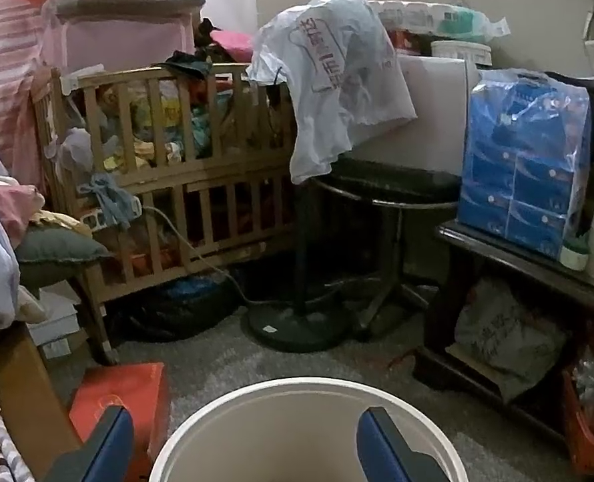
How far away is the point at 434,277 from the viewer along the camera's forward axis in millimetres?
1385

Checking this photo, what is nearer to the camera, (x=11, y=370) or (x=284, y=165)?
(x=11, y=370)

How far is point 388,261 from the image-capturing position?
1378 mm

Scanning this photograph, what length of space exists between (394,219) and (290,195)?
1.175ft

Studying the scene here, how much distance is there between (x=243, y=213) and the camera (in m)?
1.313

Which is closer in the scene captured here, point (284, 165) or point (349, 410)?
point (349, 410)

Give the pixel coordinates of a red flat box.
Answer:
(125, 398)

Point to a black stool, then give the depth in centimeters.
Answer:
(388, 189), 106.0 centimeters

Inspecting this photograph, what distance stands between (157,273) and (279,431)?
2.805 feet

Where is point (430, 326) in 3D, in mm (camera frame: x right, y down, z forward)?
(362, 217, 1050)

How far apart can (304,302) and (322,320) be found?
0.266ft

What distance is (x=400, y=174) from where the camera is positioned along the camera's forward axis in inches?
43.77

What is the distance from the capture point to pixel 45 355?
3.339 ft

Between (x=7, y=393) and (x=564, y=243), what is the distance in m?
0.977

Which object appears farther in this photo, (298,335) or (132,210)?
(298,335)

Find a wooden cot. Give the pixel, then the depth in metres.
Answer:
[168,157], 1.086 metres

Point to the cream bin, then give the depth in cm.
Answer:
(168, 477), 28.6 cm

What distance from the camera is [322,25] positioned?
3.023 feet

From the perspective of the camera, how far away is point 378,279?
142.1 cm

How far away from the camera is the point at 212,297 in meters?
1.260

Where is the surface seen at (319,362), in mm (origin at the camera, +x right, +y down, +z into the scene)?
(68, 345, 1144)
